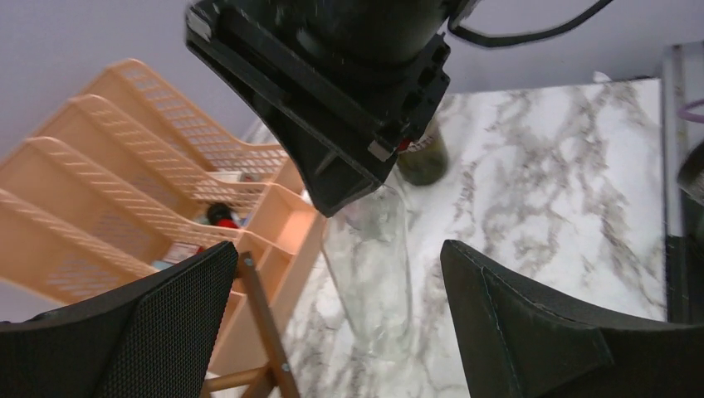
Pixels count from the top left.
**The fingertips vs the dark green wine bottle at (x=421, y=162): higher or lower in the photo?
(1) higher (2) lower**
(2) lower

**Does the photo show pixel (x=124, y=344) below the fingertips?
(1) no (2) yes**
(2) yes

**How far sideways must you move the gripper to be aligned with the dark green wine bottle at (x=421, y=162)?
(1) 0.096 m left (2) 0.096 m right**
(2) 0.096 m right

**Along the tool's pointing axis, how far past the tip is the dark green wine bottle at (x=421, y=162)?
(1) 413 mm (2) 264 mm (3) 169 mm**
(2) 264 mm

